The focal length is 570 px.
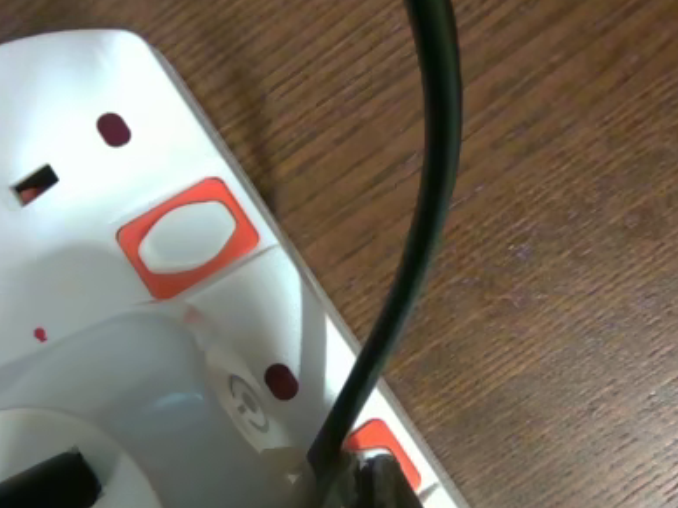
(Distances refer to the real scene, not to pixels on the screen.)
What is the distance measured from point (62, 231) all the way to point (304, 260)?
48 mm

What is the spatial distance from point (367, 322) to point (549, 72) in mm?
68

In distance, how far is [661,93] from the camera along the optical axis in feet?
0.396

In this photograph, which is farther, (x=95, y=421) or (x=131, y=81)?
(x=131, y=81)

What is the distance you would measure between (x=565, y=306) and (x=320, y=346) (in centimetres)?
5.5

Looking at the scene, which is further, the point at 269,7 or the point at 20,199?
the point at 269,7

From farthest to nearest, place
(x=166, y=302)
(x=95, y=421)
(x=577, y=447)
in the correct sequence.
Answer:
(x=577, y=447), (x=166, y=302), (x=95, y=421)

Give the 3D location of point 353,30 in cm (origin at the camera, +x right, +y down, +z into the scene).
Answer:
(0.3, -5.0, 12.7)

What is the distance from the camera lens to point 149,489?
7.0 centimetres

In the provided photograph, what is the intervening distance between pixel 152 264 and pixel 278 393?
0.033m

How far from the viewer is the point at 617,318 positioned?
0.120 meters

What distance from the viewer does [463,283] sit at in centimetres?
12.4

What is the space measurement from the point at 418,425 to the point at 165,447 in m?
0.066

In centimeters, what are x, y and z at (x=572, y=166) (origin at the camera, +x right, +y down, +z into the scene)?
(5.1, -1.9, 12.2)

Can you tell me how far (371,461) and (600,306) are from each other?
0.215ft

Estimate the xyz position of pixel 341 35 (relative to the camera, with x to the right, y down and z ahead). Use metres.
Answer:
(0.001, -0.048, 0.128)

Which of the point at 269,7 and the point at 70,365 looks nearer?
the point at 70,365

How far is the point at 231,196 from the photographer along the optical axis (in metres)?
0.109

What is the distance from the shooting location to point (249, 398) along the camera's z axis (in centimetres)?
8.4

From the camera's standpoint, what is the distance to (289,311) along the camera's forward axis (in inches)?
4.18

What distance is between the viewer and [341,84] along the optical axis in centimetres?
12.7

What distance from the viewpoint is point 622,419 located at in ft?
0.392

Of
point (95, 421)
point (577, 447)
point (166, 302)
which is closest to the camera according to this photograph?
point (95, 421)
